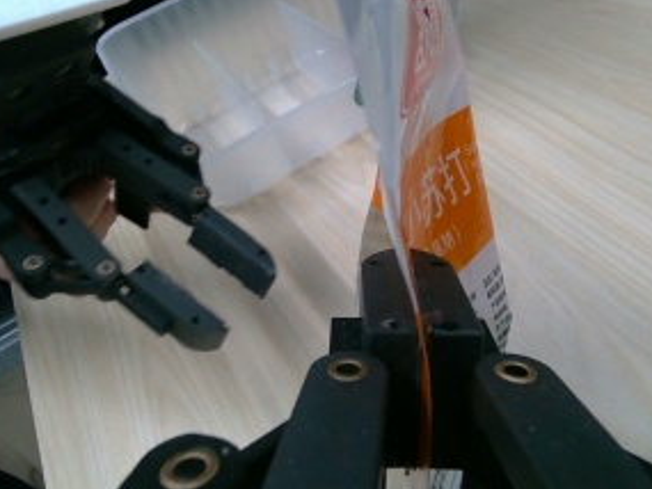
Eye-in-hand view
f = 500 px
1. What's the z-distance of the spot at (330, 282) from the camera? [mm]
286
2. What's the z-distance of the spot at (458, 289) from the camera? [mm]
90
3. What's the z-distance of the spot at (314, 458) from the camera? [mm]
55
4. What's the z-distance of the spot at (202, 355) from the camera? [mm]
278
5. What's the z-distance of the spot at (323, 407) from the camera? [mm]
63
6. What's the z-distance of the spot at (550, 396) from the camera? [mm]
62
